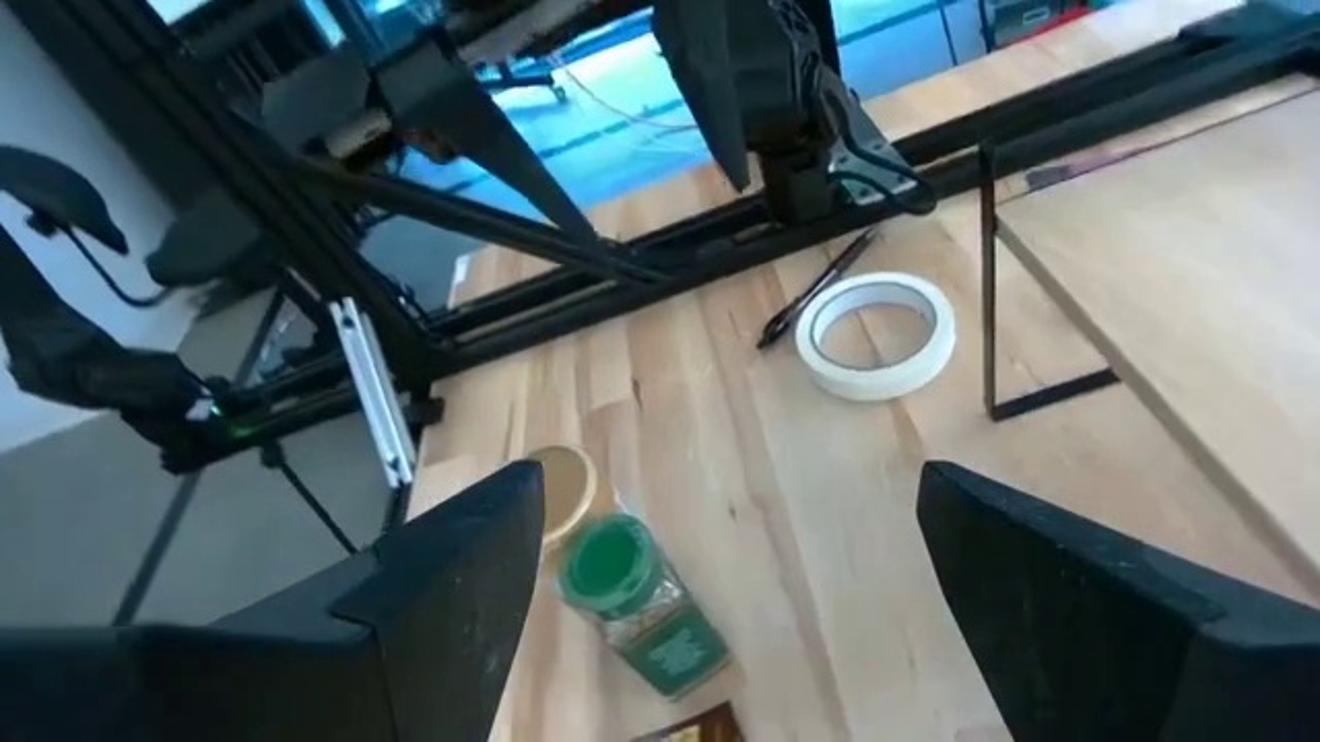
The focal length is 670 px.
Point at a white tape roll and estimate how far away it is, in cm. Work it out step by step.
Location: (863, 384)
Endpoints: (797, 336), (953, 336)
Span in pixels = 953 - 797 = 156 px
Real span ≈ 9.9 cm
Distance = focal length · real span / span in pixels = 670 · 9.9 / 156 = 42.5 cm
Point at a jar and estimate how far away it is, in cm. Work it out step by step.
Location: (621, 586)
Endpoints: (601, 633), (679, 580)
Span in pixels = √((679 - 601)² + (633 - 580)²) = 94 px
Real span ≈ 4.0 cm
Distance = focal length · real span / span in pixels = 670 · 4.0 / 94 = 28.5 cm
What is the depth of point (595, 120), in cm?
267.7
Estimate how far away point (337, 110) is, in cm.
19.0
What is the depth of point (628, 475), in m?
0.454
